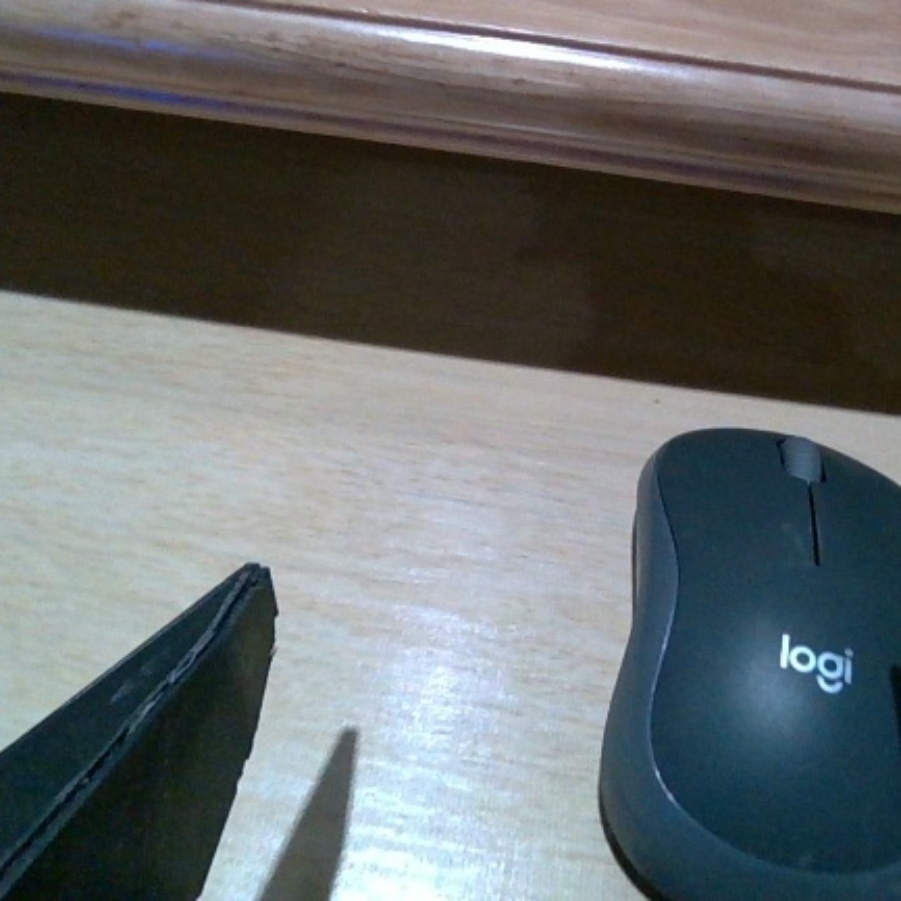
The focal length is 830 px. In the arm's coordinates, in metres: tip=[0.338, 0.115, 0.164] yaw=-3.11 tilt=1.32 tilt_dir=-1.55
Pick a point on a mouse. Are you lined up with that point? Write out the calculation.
Mouse: at (781, 673)
Going straight down, the gripper lands at: (558, 794)
Gap right in the picture: about 0.030 m
Gap up in the picture: about 0.004 m
Picture right, in the arm's axes = (cos(yaw), sin(yaw)) = (cos(-3.11), sin(-3.11)) = (-1.000, -0.032)
Picture up, in the arm's axes = (-sin(yaw), cos(yaw)) = (0.032, -1.000)
Move = gap right * picture right + gap up * picture up = 0.030 * (-1.000, -0.032) + 0.004 * (0.032, -1.000) = (-0.030, -0.005) m
Target = tip + move = (0.338, 0.115) + (-0.030, -0.005) = (0.308, 0.110) m
Distance to move = sqrt((-0.030)^2 + (-0.005)^2) = 0.030 m
Lined up (within 0.02 m)? 0.030 >= 0.02, so no
